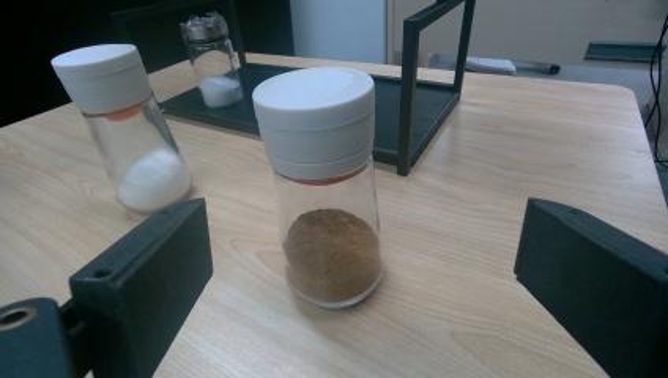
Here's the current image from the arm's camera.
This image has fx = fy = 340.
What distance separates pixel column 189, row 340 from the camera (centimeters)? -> 21.4cm
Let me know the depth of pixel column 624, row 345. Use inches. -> 2.6in
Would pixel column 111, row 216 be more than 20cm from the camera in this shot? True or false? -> True
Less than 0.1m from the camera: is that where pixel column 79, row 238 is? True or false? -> False
